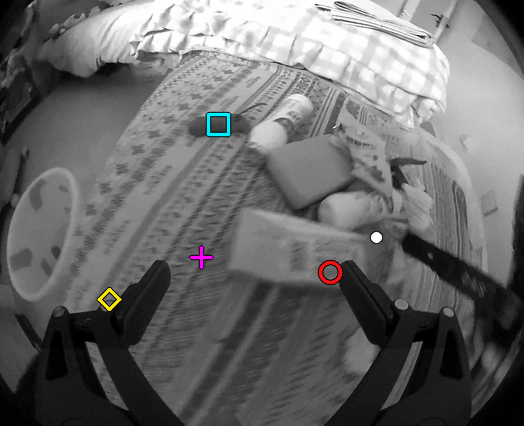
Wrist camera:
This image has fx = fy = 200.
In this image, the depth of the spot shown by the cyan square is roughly 0.207 m.
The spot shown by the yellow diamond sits 0.128 m from the camera.
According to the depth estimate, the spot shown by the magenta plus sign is 0.160 m from the camera.
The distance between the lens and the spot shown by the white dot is 0.193 m.
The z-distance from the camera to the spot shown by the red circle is 0.134 m.
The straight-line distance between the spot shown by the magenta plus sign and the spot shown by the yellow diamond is 0.095 m.
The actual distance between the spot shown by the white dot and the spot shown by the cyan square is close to 0.214 m.
